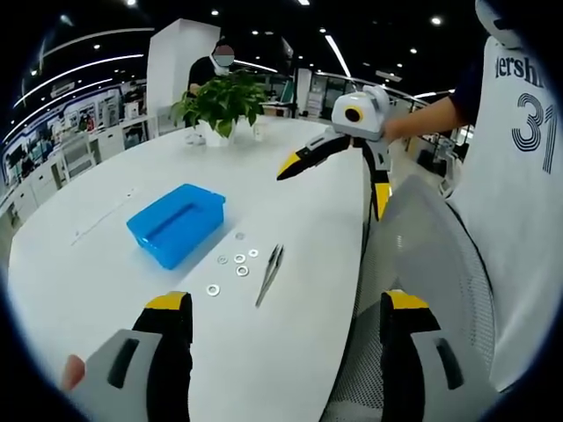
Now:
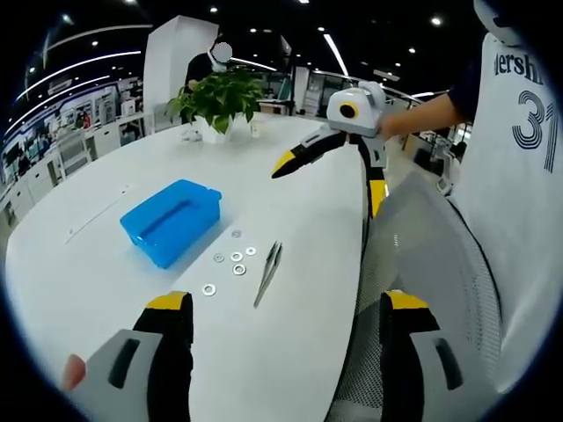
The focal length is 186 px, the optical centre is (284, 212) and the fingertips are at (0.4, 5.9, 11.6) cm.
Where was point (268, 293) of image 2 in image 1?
[269, 294]
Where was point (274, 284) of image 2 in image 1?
[276, 285]
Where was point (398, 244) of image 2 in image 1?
[401, 245]
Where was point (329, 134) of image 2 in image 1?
[334, 138]
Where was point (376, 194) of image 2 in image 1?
[381, 196]
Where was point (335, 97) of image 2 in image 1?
[340, 101]
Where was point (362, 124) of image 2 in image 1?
[367, 128]
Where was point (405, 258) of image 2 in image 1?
[406, 258]
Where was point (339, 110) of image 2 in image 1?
[345, 114]
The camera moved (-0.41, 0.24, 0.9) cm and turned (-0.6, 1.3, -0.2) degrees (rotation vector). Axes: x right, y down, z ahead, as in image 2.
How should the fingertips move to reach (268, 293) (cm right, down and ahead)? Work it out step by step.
In image 1: (269, 294)
Lens distortion: small
With the camera's turn undone = (269, 294) rotated by (0.6, -1.3, 0.2) degrees = (265, 292)
Parallax in x = 265 - 268 = -3 px, too small to triangulate
Depth by eye ≈ 23.6 cm
Right of the camera ≈ -2.2 cm
Down from the camera ≈ 11.1 cm
Offset = (right, down, depth) - fingertips = (-2.2, 11.1, 23.6) - (0.4, 5.9, 11.6) = (-2.6, 5.2, 12.0) cm
If I closed now, would that point be between the fingertips? no
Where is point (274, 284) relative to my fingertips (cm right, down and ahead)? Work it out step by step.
In image 1: (276, 285)
Lens distortion: small
With the camera's turn undone = (276, 285) rotated by (0.6, -1.3, 0.2) degrees = (272, 283)
Parallax in x = 272 - 274 = -2 px, too small to triangulate
Depth by eye ≈ 24.9 cm
Right of the camera ≈ -1.3 cm
Down from the camera ≈ 10.2 cm
Offset = (right, down, depth) - fingertips = (-1.3, 10.2, 24.9) - (0.4, 5.9, 11.6) = (-1.7, 4.3, 13.3) cm
If I closed now, would that point be between the fingertips? no
